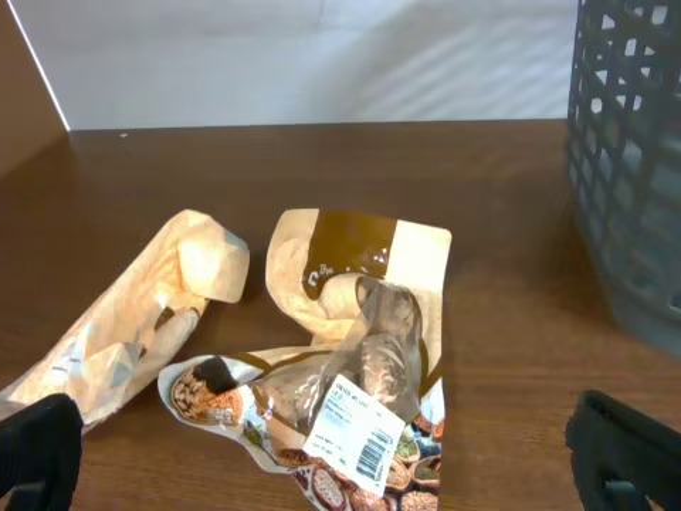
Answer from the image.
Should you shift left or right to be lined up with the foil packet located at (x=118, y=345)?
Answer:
left
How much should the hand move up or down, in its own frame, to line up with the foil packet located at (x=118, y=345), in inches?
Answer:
down: 3.2in
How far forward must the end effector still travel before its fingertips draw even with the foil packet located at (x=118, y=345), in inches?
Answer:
5.2in
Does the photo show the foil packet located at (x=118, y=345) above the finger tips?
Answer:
yes
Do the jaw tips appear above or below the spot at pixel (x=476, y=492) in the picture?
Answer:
above
